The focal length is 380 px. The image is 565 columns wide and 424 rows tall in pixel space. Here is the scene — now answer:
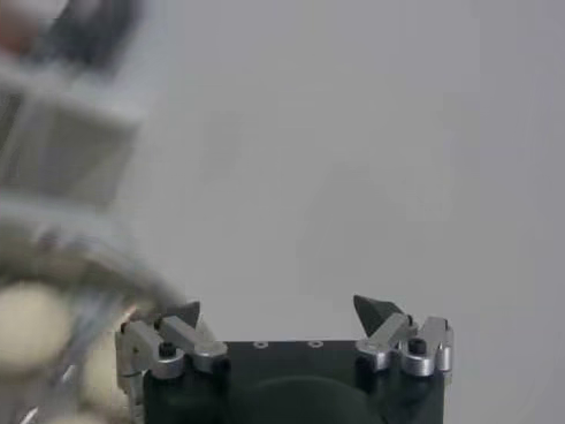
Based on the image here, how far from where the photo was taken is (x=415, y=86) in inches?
20.04

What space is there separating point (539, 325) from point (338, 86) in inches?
15.56

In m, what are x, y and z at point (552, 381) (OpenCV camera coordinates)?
(0.254, 0.160, 0.365)

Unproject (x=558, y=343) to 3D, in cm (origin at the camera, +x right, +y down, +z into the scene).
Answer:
(26.2, 12.5, 36.9)

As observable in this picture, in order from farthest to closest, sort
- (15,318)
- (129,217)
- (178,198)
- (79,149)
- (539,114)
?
(79,149) > (129,217) > (178,198) > (539,114) > (15,318)

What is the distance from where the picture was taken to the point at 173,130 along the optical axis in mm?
791

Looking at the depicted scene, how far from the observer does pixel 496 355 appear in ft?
1.297

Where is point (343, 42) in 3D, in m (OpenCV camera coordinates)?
(0.092, -0.259, 0.588)

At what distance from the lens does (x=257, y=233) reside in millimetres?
613

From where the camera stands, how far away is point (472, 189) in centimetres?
44.6

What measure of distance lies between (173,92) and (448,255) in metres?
0.645

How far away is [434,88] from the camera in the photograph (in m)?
0.495

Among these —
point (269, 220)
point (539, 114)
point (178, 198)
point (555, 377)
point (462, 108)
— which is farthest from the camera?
point (178, 198)

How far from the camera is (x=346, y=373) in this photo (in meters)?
0.147

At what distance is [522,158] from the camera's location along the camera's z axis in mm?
423

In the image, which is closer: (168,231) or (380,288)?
(380,288)

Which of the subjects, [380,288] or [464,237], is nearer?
[464,237]

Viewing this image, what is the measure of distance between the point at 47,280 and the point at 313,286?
1.080 feet

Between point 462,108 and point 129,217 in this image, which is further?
point 129,217

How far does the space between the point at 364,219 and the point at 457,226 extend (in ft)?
0.376

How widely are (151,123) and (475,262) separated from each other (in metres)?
0.701

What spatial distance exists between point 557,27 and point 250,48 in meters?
0.463

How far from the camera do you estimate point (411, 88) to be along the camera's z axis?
1.682 feet
